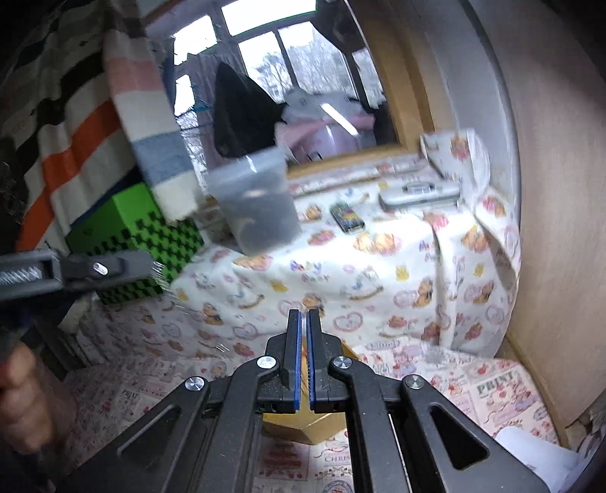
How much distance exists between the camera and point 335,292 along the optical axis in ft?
0.802

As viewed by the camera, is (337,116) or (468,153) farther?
(337,116)

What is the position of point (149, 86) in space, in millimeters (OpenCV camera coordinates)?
(-213, -234, 203)

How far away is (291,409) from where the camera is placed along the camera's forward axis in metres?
0.066

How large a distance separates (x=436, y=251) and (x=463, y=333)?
159mm

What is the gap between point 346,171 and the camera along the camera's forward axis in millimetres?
309

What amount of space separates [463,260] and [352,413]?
8.76 inches

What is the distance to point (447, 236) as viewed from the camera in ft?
0.647

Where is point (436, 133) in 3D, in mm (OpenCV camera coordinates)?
(173, -159, 236)

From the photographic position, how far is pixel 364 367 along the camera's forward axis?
0.076 m

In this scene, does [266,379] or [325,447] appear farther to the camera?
[325,447]

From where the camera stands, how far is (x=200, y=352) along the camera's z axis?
1.076 feet

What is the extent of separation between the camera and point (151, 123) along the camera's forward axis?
0.702 ft

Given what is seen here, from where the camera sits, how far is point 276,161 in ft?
0.729

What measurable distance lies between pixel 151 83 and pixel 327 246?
33.2 cm

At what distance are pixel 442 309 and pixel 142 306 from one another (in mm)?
419

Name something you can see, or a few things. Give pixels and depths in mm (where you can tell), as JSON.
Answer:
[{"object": "clear plastic tub", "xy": [257, 200]}, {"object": "striped towel", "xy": [151, 124], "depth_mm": 214}, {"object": "wooden wall", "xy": [560, 228]}, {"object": "silver case", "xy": [420, 195], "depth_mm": 233}, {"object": "green checkered box", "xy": [140, 239], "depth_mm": 223}, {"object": "small colourful packet", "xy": [346, 217], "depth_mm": 253}]

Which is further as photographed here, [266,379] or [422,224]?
[422,224]
